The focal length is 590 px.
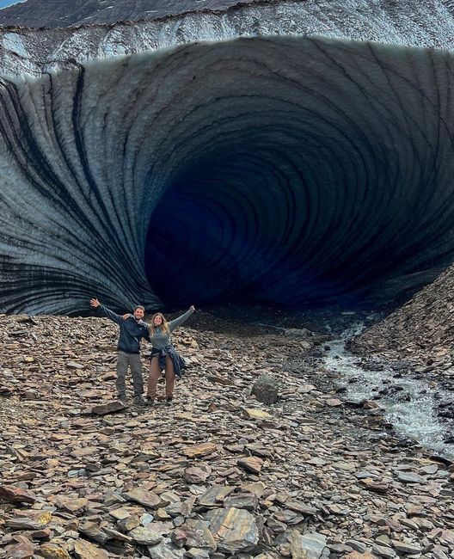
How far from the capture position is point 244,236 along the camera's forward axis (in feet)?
64.6

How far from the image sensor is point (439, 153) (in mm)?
15992

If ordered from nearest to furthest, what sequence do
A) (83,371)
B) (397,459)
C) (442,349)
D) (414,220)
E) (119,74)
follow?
(397,459) → (83,371) → (442,349) → (119,74) → (414,220)

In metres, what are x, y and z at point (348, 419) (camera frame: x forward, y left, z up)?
(7.19, -1.49, -1.71)

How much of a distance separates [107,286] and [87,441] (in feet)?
26.9

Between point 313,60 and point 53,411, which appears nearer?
point 53,411

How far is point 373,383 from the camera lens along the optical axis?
8.88 meters

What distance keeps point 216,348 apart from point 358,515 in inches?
249

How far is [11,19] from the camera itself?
46.8 meters

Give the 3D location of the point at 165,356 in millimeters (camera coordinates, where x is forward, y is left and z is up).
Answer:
(6949, 726, -908)

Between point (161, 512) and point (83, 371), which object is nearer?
point (161, 512)

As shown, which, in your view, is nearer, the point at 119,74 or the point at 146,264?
the point at 119,74

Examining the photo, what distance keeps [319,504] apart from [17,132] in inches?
402

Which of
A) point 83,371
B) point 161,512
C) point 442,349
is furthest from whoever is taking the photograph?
point 442,349

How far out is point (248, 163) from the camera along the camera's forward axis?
1802 cm

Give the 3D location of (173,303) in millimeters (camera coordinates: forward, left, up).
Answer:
(17344, 1583, -697)

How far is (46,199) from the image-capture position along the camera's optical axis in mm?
12312

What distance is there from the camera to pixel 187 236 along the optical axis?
19.5m

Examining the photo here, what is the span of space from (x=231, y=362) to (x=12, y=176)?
5.99 m

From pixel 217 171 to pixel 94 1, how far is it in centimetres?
3519

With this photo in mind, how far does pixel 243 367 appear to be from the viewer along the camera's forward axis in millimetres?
9445

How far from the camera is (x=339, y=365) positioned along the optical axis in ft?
34.0

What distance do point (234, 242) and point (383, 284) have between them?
521 cm
